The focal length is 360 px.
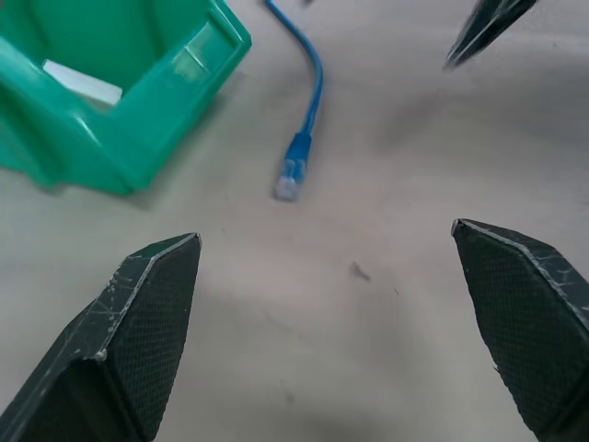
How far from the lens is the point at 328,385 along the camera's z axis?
0.357 feet

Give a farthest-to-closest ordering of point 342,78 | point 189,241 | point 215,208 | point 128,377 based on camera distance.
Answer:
point 342,78, point 215,208, point 189,241, point 128,377

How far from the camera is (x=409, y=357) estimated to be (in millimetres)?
107

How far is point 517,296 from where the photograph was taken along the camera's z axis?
0.237 feet

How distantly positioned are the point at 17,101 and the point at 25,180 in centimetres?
6.2

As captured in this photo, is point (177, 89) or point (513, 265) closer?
point (513, 265)

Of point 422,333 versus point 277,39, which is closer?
point 422,333

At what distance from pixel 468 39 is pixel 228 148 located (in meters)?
0.113

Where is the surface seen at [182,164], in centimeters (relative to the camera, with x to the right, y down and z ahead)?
(-5.5, -2.8, 17.7)

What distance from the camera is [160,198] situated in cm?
16.3

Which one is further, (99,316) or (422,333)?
(422,333)

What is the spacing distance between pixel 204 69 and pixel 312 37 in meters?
0.104

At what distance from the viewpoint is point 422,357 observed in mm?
105

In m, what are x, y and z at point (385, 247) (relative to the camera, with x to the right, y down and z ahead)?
(0.035, 0.010, 0.141)

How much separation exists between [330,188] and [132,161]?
0.083 meters

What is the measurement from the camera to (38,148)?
14.5cm

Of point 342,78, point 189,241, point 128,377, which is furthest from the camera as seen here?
point 342,78

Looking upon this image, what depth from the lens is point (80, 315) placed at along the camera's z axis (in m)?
0.062

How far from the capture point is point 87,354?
0.180 ft

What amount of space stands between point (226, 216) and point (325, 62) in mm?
131

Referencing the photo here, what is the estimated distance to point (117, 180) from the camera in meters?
0.148

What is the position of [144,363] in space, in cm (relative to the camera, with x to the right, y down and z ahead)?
(-2.8, 2.6, 6.6)

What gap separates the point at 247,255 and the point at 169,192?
5.2 cm
